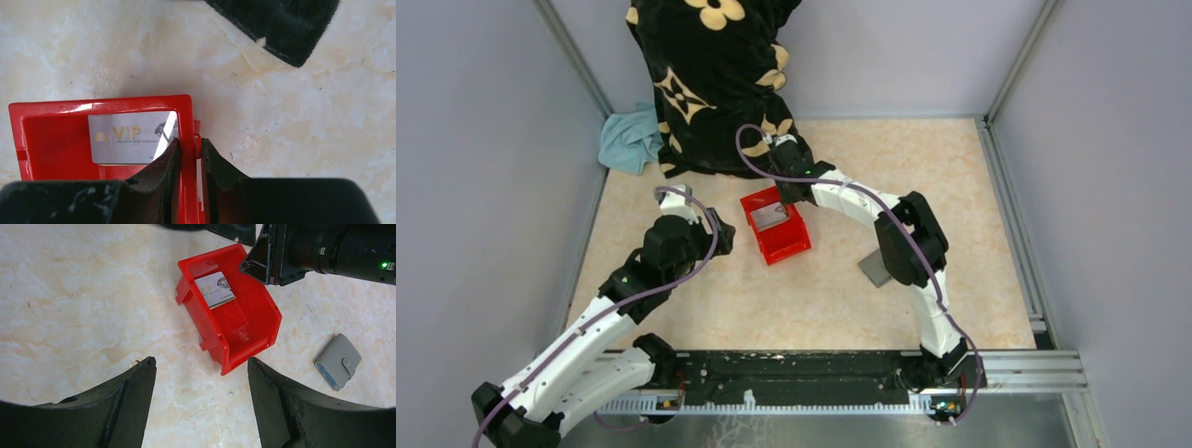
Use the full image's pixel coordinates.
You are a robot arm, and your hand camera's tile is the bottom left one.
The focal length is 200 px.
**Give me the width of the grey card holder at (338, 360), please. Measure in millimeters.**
82

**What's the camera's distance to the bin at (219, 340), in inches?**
10.7

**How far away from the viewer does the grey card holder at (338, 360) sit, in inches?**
16.5

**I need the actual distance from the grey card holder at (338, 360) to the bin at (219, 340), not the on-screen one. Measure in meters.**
0.306

